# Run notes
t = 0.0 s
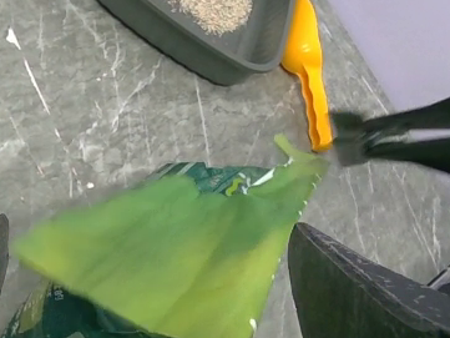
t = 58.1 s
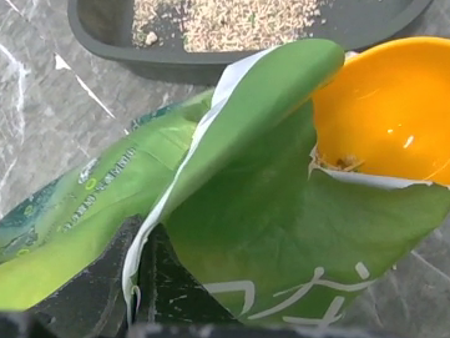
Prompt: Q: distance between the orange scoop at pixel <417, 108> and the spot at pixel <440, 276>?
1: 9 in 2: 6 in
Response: 2: 6 in

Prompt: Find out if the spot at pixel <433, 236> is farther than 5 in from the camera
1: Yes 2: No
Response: 1: Yes

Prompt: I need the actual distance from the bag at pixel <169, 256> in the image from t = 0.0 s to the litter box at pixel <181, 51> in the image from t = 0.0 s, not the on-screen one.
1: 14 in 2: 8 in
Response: 1: 14 in

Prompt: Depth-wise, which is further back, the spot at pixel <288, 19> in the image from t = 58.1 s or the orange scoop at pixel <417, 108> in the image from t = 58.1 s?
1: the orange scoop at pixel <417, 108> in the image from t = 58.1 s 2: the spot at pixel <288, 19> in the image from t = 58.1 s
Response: 2: the spot at pixel <288, 19> in the image from t = 58.1 s

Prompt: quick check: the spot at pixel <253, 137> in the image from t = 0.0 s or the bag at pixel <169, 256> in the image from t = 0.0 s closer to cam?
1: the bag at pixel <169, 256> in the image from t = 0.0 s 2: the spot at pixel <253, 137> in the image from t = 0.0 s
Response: 1: the bag at pixel <169, 256> in the image from t = 0.0 s

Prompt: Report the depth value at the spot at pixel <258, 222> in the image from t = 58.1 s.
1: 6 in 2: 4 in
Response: 1: 6 in

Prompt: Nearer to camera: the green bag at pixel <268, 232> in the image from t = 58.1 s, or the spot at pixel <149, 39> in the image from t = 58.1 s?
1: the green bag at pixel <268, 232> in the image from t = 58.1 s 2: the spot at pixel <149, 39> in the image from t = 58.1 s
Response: 1: the green bag at pixel <268, 232> in the image from t = 58.1 s

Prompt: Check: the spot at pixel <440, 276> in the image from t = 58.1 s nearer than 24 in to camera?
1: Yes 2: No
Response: 1: Yes

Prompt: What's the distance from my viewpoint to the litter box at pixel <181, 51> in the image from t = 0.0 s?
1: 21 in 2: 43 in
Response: 1: 21 in

